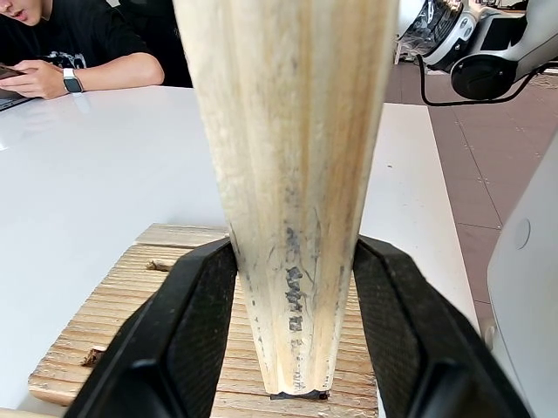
Tell me: point (x=133, y=286) or point (x=437, y=220), which is nearer the camera? Reply in plain English.
Point (x=133, y=286), by the look of it.
Give the depth of point (x=270, y=229) relative to the camera. Answer in millimeters. Reply in plain English.
Estimated at 76 mm.
What is the Euclidean distance between point (x=275, y=238) and point (x=437, y=220) (millimeters)? Reply in plain English.
About 326 mm apart.
Which of point (x=275, y=238) and point (x=290, y=319) is at the front, depth-wise? Reply in plain English.
Point (x=275, y=238) is in front.
How far back from the lens is point (x=204, y=390) (millimeters)? Reply in plain English.
Looks like 66 mm.
In this picture, how far from the camera is point (x=260, y=317) (millimeters)? Reply in plain English.
About 105 mm from the camera.
Give me the direct distance from point (x=260, y=317) to point (x=204, y=390). Answer in millimeters. Reply in plain English.
It comes to 41 mm.
